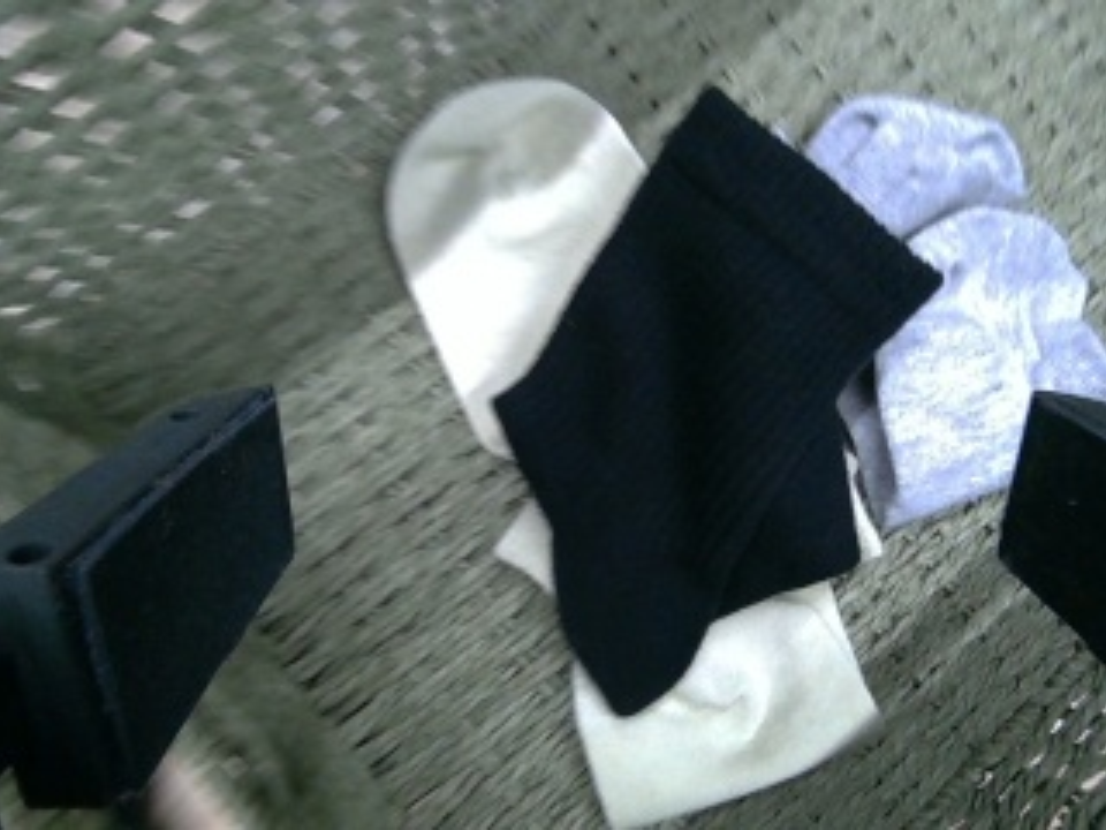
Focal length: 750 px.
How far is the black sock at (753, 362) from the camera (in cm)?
18.2
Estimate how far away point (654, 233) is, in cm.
17.8
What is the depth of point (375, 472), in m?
0.210
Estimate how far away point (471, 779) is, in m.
0.204
